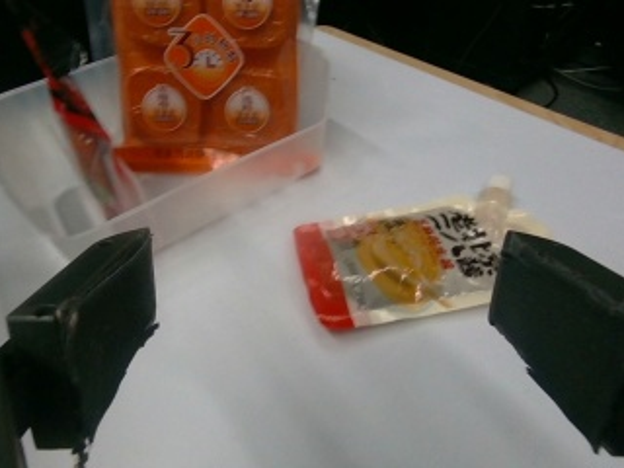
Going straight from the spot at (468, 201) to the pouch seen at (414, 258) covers 8.6 centimeters.
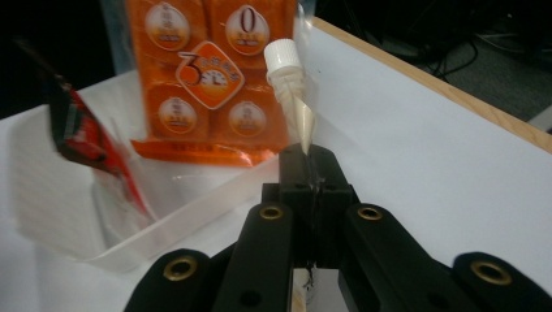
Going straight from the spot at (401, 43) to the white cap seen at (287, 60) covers 156.5 centimeters.
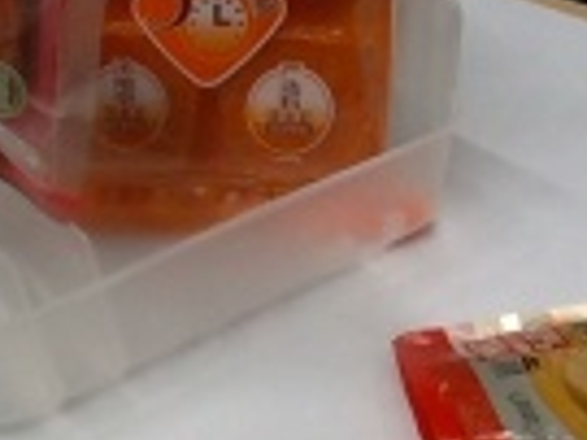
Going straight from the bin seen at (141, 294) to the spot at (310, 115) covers 11.7 centimeters.
